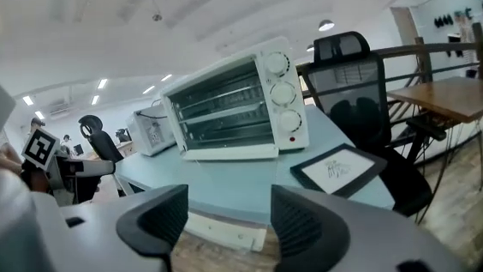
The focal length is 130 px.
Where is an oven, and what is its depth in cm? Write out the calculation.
Pixel: (236, 106)
Opposite edges: (220, 61), (255, 159)
Size in the image = √((255 - 220)² + (159 - 61)²) = 104 px
True size ≈ 24.9 cm
Depth = focal length · true size / size in the image = 130 · 24.9 / 104 = 31.1 cm
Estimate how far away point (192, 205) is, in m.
0.232
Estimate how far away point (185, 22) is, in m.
3.190
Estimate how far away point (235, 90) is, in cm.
33.1
